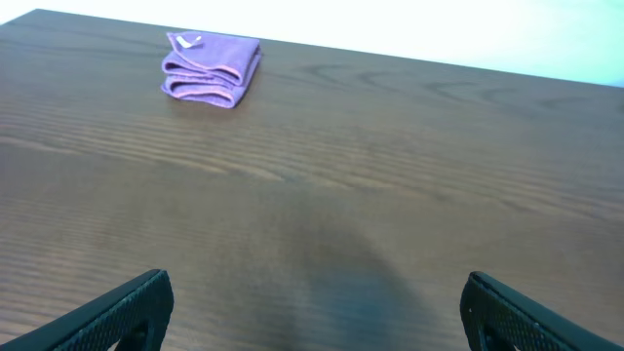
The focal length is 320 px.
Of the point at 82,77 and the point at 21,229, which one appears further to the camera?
the point at 82,77

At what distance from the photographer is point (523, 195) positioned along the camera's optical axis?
1.181ft

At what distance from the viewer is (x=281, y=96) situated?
45.4 cm

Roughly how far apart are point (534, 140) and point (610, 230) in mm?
150

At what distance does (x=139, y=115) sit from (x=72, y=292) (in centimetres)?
22.8

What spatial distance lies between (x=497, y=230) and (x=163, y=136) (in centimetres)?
38.1

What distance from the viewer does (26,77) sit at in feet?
1.396

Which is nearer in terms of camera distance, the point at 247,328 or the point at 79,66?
the point at 247,328

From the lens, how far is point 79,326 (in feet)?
0.200

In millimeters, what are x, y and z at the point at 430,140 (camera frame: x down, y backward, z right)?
(-47, -416, 152)

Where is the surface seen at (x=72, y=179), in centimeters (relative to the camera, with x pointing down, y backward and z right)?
(0.4, -31.1, -24.0)

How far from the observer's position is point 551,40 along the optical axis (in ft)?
1.861

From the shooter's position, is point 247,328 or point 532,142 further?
point 532,142

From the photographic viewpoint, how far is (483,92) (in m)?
0.528

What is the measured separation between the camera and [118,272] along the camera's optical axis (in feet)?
0.823

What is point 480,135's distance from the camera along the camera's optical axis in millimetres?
437

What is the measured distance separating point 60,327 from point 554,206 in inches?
17.08

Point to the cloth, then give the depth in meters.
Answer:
(212, 68), 0.413 meters
